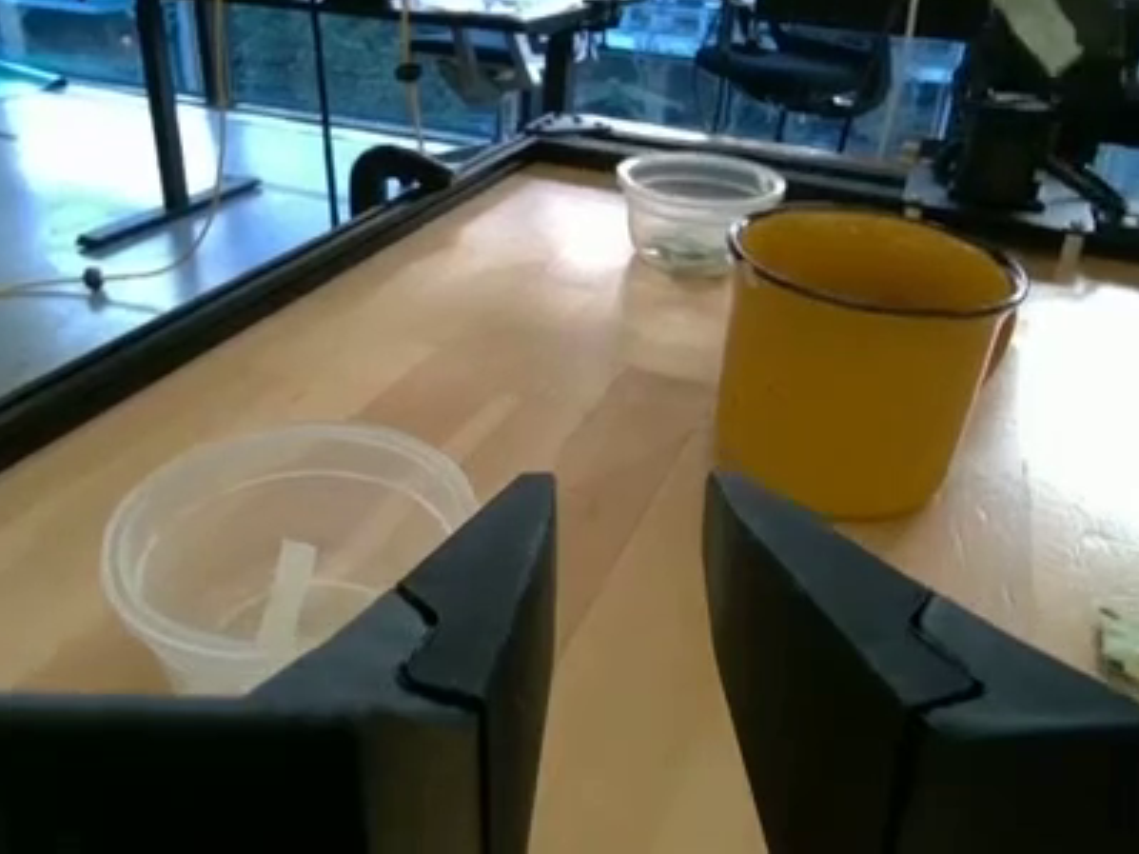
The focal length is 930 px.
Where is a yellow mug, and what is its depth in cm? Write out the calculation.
Location: (872, 312)
Edges: (730, 313), (970, 405)
Apparent size = √((970 − 730)² + (405 − 313)²) = 257 px
Actual size ≈ 9.5 cm
Depth = focal length × actual size / apparent size = 930 × 9.5 / 257 = 34.4 cm
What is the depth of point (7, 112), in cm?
401.6
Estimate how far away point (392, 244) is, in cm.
60.9
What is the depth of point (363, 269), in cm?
56.9
